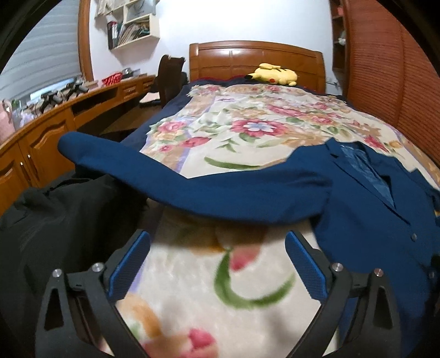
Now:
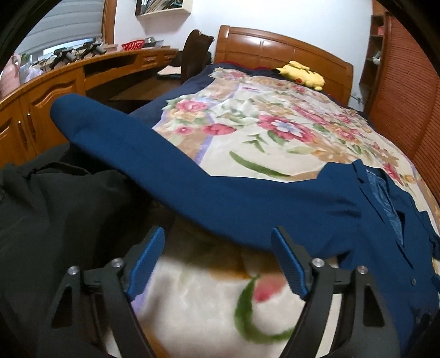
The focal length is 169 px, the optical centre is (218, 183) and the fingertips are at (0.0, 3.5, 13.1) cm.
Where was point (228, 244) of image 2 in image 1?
[204, 226]
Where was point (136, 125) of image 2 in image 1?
[127, 150]
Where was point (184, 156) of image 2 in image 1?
[167, 168]
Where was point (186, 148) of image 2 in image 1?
[168, 161]
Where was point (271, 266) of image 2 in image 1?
[243, 238]
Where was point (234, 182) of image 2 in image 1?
[207, 179]
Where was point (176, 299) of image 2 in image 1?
[164, 273]
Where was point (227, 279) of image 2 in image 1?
[205, 253]
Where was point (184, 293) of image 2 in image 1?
[171, 268]
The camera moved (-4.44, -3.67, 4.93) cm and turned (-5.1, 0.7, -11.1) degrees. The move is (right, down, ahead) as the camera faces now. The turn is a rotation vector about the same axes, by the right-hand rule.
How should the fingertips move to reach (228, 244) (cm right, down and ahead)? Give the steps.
In image 1: (204, 226)
Lens distortion: small
Without the rotation = (204, 226) rotated by (5.1, -0.7, 11.1) degrees = (196, 207)
Shift in y = 207 - 244 = -37 px
Pixels from centre = 207 - 183 = 24 px
Depth = (focal length * move down - pixels from centre * move ahead) / shift = (169 * (-3.67) - 24 * 4.93) / (-37) = (-620.23 - 118.32) / (-37) = -738.55 / (-37) = 20.0 cm
Right of the camera ~ 1.2 cm
Down from the camera ~ 7.6 cm
From the fingertips = (right, down, depth) - fingertips = (1.2, 7.6, 20.0) - (0.0, 3.5, 13.1) = (1.2, 4.1, 6.9) cm
Is that point where the fingertips would close? no
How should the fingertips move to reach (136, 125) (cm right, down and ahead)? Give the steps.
In image 1: (127, 150)
Lens distortion: too large to triangulate
Depth ~ 14.5 cm
Right of the camera ~ -8.0 cm
Down from the camera ~ -5.7 cm
From the fingertips = (right, down, depth) - fingertips = (-8.0, -5.7, 14.5) - (0.0, 3.5, 13.1) = (-8.0, -9.2, 1.4) cm
Is that point where the fingertips would close? no
